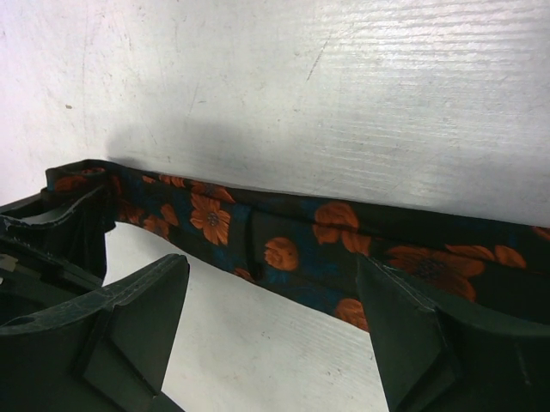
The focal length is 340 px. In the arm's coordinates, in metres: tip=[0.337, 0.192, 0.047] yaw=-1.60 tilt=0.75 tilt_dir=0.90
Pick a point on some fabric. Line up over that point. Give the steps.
Fabric: at (293, 245)
Where the gripper would land: (308, 217)
Gap right in the image ≈ -0.006 m
Gap up in the image ≈ -0.016 m
Image right, in the arm's axes = (cos(yaw), sin(yaw)) = (cos(-1.60), sin(-1.60)) = (-0.029, -1.000)
Image up, in the arm's axes = (-sin(yaw), cos(yaw)) = (1.000, -0.029)
Move = gap right × image right + gap up × image up = -0.006 × (-0.029, -1.000) + (-0.016) × (1.000, -0.029) = (-0.016, 0.006) m
Goal = tip + move = (0.337, 0.192) + (-0.016, 0.006) = (0.321, 0.198) m
Length of the move = √((-0.016)² + 0.006²) = 0.017 m
Already lined up (within 0.02 m)? 0.017 < 0.02, so yes
